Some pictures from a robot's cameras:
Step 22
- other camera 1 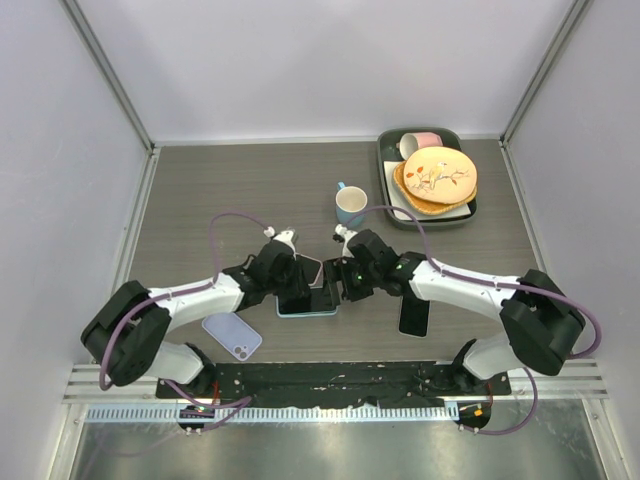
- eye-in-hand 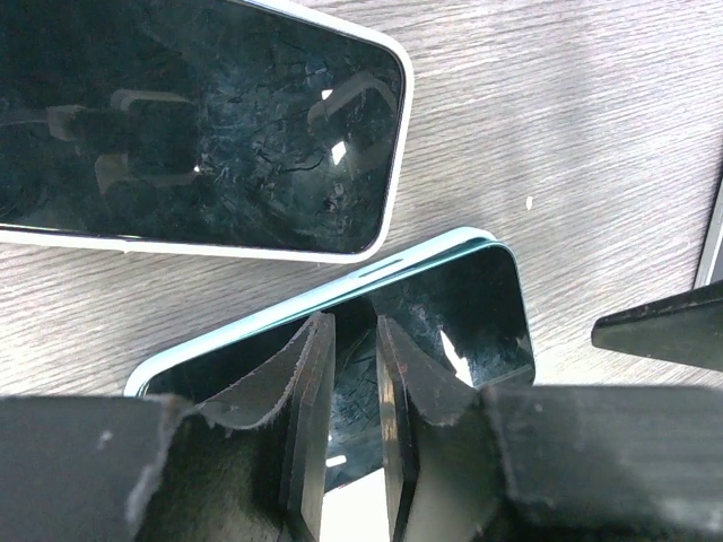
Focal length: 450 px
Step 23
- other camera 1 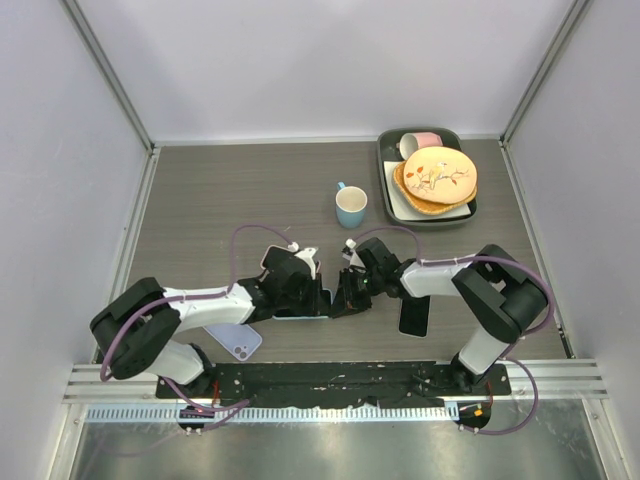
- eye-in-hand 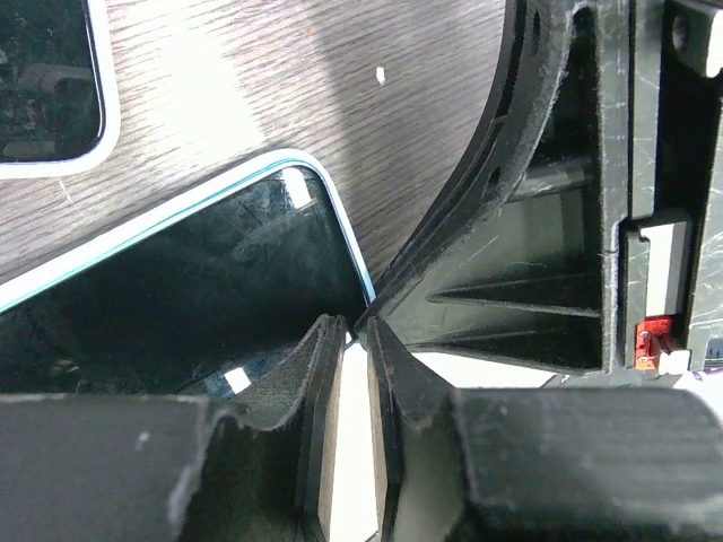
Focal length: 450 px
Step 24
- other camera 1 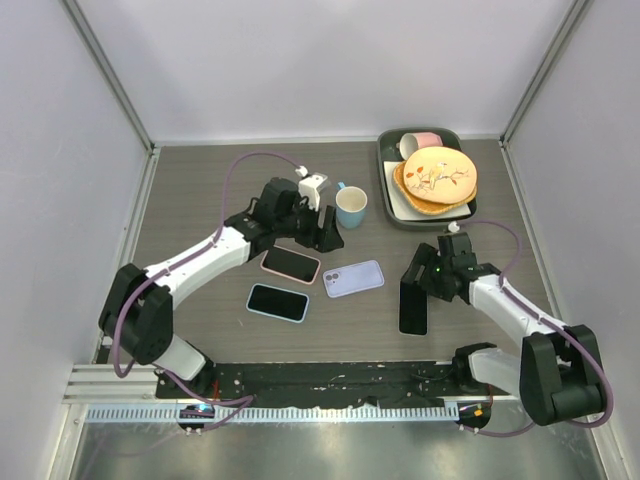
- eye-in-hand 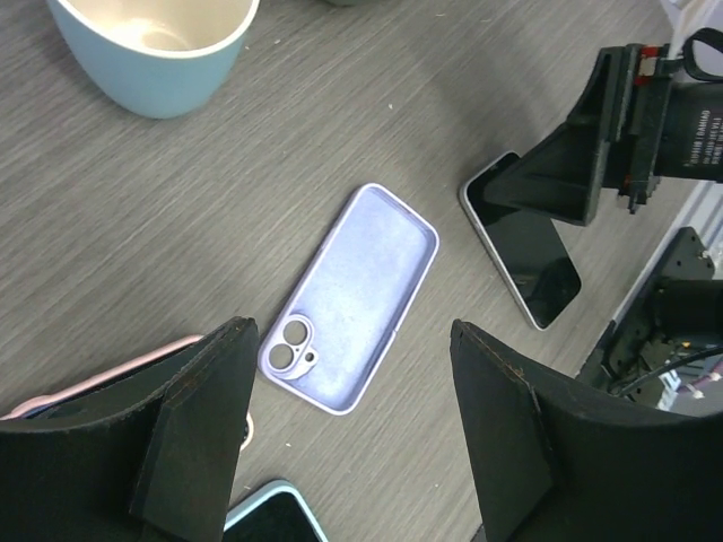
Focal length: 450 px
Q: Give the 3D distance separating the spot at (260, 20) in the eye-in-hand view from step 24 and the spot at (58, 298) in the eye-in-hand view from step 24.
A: Roughly 0.211 m.
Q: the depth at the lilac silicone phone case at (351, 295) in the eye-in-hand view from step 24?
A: Roughly 0.310 m.
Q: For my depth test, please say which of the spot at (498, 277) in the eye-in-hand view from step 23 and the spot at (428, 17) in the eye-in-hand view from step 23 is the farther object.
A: The spot at (428, 17) in the eye-in-hand view from step 23.
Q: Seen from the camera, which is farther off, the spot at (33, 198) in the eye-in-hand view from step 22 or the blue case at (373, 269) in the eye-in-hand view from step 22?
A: The blue case at (373, 269) in the eye-in-hand view from step 22.
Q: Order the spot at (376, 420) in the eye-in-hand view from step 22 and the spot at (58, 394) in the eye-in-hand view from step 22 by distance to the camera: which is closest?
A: The spot at (58, 394) in the eye-in-hand view from step 22.
